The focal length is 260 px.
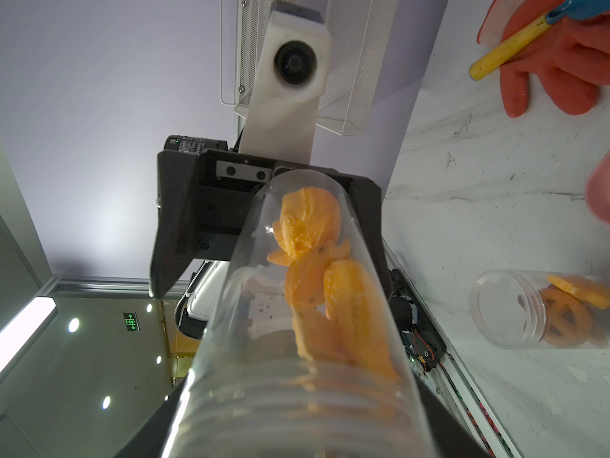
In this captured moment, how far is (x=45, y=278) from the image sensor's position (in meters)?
1.00

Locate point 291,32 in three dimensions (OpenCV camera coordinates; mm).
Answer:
(-7, -91, 126)

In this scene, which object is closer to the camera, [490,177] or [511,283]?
[511,283]

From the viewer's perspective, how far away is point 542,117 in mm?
323

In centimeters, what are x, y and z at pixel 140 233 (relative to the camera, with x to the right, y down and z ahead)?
(-47.3, 1.0, 71.9)

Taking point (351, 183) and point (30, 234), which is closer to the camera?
point (351, 183)

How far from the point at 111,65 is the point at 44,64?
0.13 metres

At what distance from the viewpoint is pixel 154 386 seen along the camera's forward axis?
427.6 centimetres

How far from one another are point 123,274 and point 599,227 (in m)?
1.01

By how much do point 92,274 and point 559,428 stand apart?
1.05 metres

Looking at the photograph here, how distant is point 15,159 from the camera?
579 millimetres

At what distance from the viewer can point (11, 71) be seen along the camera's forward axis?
494mm

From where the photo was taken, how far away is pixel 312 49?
0.432 feet

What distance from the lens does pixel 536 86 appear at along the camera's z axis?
331mm

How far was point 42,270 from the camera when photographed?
0.98m

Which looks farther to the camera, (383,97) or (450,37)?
(383,97)

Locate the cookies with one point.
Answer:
(311,254)

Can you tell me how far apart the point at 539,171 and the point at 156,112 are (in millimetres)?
696
